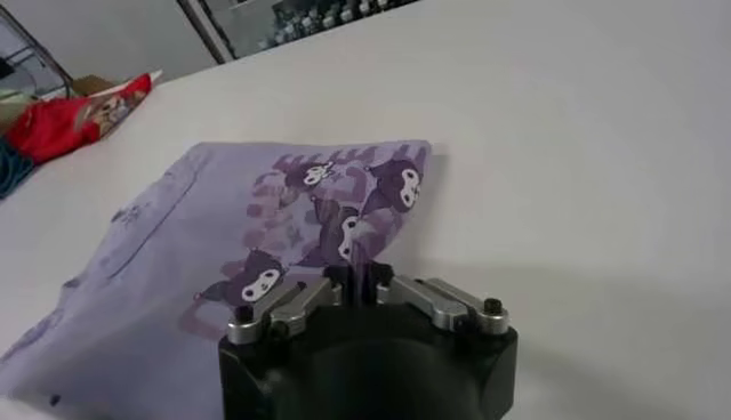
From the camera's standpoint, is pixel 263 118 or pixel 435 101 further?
pixel 263 118

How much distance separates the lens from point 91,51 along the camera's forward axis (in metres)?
2.44

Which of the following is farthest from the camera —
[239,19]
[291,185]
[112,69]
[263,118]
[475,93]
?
[112,69]

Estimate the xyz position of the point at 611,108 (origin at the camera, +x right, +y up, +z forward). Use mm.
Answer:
(178, 78, 277)

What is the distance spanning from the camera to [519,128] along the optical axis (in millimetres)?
293

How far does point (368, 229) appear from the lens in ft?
0.83

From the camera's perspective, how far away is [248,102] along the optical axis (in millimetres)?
494

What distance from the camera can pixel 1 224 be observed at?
47.8 cm

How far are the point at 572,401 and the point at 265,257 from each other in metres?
0.20

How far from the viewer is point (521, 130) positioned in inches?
11.44

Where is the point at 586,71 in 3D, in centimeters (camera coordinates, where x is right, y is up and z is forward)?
(18.2, 12.0, 31.5)

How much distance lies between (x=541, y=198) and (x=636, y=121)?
9.4cm

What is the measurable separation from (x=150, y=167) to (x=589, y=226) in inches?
18.40

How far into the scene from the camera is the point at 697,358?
0.525 ft

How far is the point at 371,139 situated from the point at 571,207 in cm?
18.0

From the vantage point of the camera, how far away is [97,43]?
2.38m

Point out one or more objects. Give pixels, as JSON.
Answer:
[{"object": "T-shirt", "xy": [207, 251]}]

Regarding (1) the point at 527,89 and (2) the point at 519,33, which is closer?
(1) the point at 527,89
